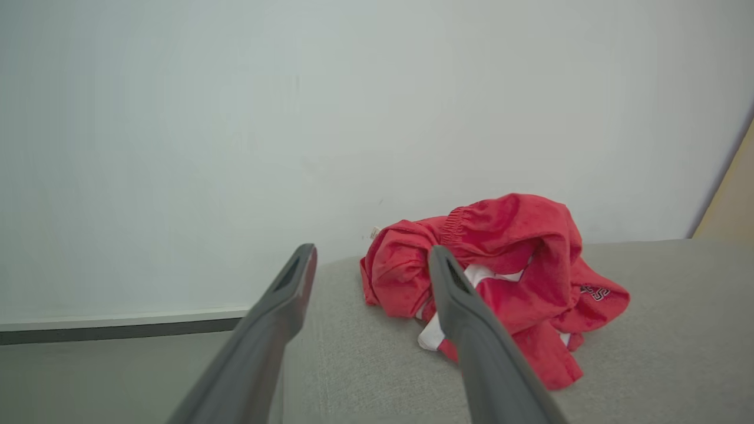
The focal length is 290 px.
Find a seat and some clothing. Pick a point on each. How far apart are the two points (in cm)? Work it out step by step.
Seat: at (647, 365), depth ≈ 26.5 cm
Clothing: at (518, 258), depth ≈ 25.5 cm
Offset in the image plane ≈ 17.5 cm
Depth offset = 26.5 - 25.5 = 1.0 cm
Distance = sqrt(offset in the image plane^2 + depth offset^2) = sqrt(17.5^2 + 1.0^2) = 17.5 cm
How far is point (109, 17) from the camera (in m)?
0.435
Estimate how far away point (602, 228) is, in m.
0.902
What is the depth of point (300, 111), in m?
0.564
